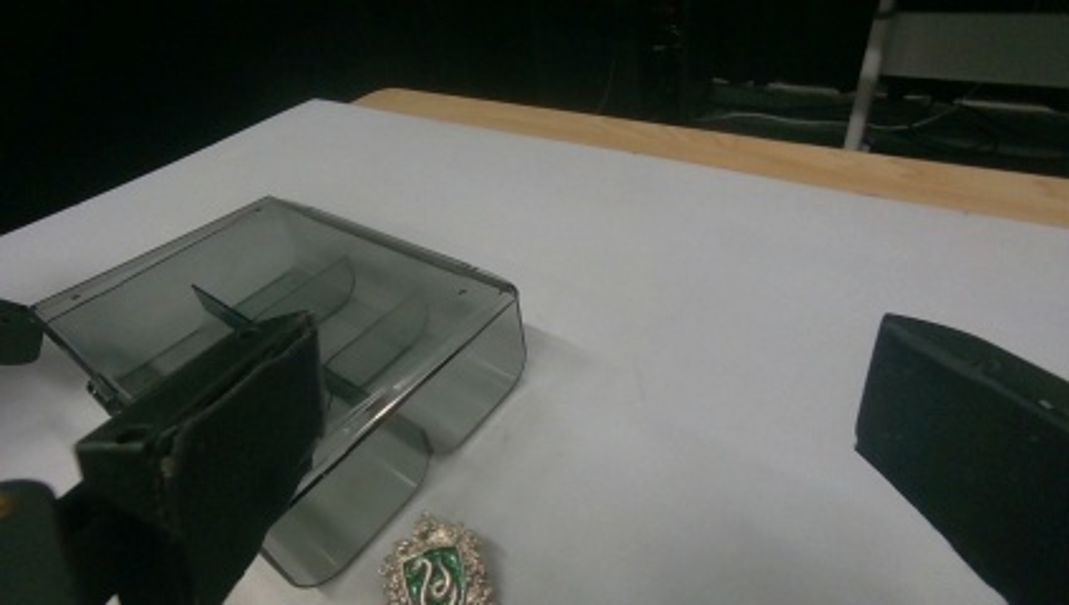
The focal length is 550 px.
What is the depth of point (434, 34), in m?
1.304
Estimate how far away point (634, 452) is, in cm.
20.8
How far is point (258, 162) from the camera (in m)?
0.486
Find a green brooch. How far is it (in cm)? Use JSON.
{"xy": [437, 568], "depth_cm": 17.2}
